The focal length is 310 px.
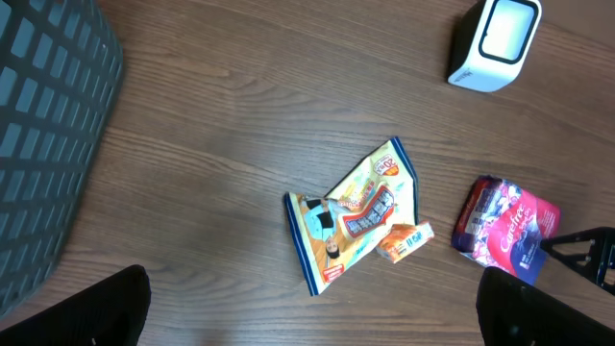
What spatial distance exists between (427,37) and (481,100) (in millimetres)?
138

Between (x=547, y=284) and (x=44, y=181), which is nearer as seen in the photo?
(x=44, y=181)

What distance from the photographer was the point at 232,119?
1.465 feet

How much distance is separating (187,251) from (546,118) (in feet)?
2.044

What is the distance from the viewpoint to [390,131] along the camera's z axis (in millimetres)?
487

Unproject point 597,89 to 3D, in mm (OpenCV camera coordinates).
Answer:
(518, -151, 556)

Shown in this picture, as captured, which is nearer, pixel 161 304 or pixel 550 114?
pixel 161 304

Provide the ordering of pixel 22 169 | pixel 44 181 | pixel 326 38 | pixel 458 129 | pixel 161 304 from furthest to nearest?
pixel 458 129
pixel 326 38
pixel 161 304
pixel 44 181
pixel 22 169

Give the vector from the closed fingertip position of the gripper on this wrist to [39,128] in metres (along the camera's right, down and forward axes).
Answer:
(-0.240, -0.074, 0.180)

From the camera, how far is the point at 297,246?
0.418 meters

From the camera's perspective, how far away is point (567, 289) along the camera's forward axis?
1.725ft

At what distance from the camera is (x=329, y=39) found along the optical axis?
476mm

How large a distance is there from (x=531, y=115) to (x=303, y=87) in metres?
0.398

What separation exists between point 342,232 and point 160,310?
26.9cm

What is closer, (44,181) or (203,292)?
(44,181)

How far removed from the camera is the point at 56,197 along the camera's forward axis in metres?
0.343

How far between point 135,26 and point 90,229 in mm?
282

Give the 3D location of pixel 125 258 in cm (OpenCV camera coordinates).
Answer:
(-24.7, 11.3, 41.5)

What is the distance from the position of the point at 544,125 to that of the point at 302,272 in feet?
1.582

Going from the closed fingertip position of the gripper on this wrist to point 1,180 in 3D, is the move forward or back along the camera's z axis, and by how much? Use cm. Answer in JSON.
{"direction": "forward", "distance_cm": 15.2}

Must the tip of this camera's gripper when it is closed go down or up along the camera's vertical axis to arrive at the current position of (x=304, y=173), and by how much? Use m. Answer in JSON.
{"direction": "up", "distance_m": 0.034}

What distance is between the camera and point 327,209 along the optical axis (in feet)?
1.378

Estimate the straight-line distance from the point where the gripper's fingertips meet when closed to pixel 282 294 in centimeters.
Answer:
38.2

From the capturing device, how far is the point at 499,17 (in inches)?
17.17

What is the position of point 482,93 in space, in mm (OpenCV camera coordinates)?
(289, -134, 517)

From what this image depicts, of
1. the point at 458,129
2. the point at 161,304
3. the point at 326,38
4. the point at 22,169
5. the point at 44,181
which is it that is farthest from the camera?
the point at 458,129

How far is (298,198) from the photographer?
42.9 cm
